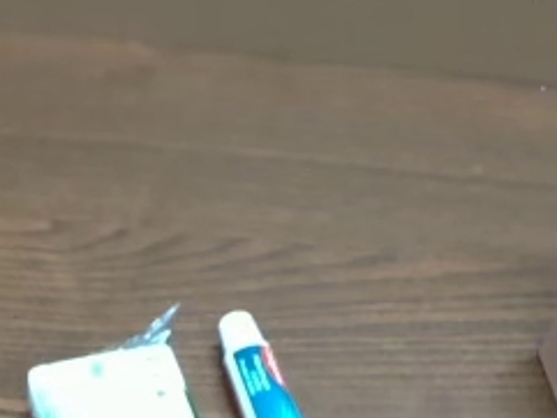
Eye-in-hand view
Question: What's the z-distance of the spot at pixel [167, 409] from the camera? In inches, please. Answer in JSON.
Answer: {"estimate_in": 10.4}

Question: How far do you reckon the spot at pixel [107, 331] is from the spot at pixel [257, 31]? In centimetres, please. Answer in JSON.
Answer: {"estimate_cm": 33.0}

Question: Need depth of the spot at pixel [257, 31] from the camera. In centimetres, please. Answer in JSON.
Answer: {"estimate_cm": 59.2}

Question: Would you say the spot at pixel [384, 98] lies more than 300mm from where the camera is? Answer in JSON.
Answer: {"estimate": true}

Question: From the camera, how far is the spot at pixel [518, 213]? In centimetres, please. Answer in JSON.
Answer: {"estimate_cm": 46.3}

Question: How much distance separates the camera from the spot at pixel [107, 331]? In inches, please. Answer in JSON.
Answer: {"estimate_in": 13.1}

